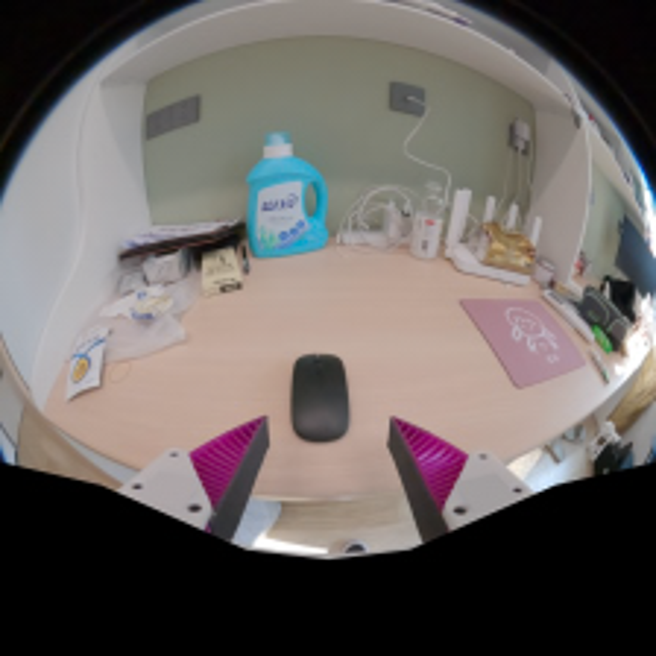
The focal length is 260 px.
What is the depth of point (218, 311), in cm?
38.7
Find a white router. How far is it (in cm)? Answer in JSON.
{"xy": [458, 253], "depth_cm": 52.2}
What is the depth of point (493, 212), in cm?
51.4
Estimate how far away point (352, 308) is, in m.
0.399
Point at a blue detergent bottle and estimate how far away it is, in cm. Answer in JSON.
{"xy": [279, 224], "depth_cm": 49.3}
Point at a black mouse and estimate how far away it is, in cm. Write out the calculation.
Pixel: (320, 396)
Opposite edges: (294, 398), (347, 398)
Size in the image = 347 − 294 = 53 px
Real size ≈ 5.2 cm
Distance = focal length × real size ÷ size in the image = 260 × 5.2 ÷ 53 = 25.5 cm
